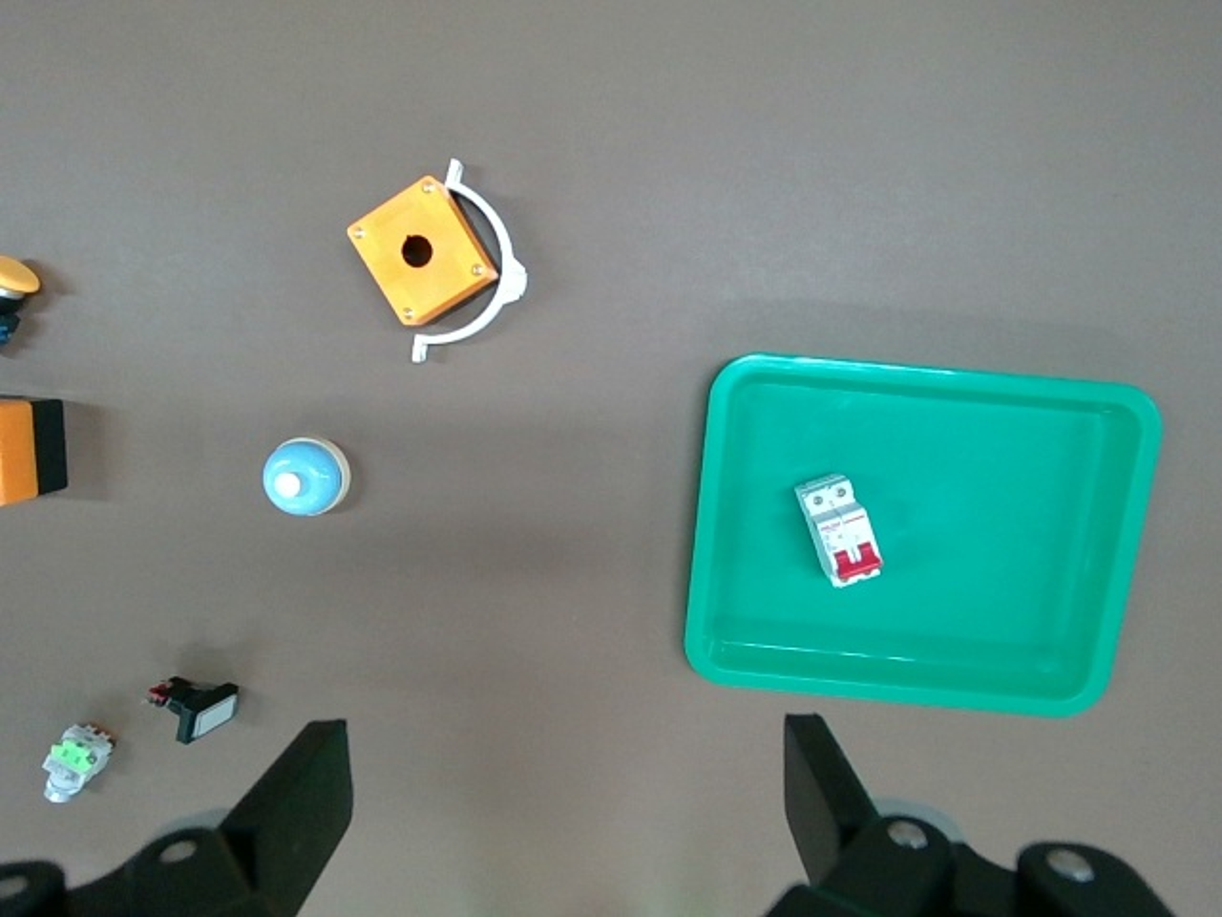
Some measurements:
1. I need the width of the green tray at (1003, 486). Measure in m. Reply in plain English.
Measured across, the green tray at (1003, 486) comes to 0.329m.
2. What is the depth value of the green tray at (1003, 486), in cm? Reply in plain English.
Looking through the camera, the green tray at (1003, 486) is about 57.2cm away.
